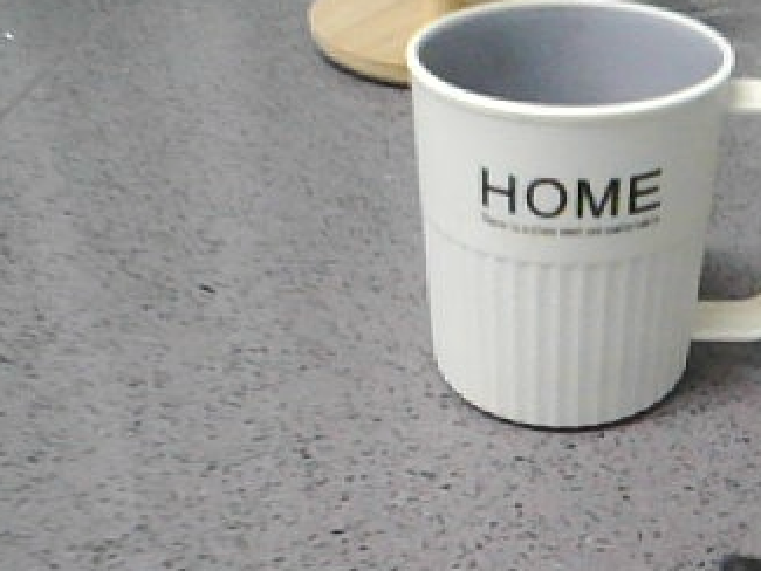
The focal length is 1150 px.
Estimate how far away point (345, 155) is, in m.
0.462
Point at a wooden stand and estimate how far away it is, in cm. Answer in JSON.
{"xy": [366, 19], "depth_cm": 55.1}
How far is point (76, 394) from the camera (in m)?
0.331
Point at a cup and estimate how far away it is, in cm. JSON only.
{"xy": [570, 113], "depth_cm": 26.5}
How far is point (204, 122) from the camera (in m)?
0.483
